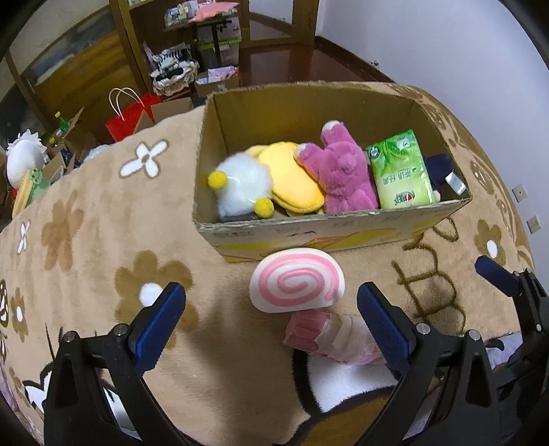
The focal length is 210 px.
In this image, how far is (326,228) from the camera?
0.142 m

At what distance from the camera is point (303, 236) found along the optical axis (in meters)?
0.154

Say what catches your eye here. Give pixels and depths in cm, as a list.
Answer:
- magenta plush bear (340, 172): 17.9 cm
- open cardboard box (309, 230): 14.2 cm
- white pom-pom toy (240, 185): 17.2 cm
- yellow cushion (292, 178): 20.5 cm
- green tissue pack (401, 172): 15.4 cm
- swirl-roll squishy (297, 285): 16.2 cm

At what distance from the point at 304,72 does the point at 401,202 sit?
4.877 ft

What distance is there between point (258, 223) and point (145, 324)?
8.1 centimetres

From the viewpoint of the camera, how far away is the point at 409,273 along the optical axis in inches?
8.34

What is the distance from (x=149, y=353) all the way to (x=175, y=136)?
0.326m

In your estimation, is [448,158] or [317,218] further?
[448,158]

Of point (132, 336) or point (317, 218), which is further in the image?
point (317, 218)

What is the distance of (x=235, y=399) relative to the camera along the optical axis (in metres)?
0.161

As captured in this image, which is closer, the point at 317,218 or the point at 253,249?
the point at 317,218

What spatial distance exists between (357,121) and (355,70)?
164.9 centimetres

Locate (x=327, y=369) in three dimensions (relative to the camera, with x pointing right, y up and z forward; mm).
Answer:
(58, -149, 175)

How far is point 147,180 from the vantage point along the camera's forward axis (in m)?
0.267

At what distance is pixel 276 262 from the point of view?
170mm

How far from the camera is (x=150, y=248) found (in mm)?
226

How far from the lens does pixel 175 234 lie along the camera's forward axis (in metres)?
0.234

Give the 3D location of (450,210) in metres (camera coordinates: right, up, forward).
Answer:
(0.169, 0.013, 0.148)
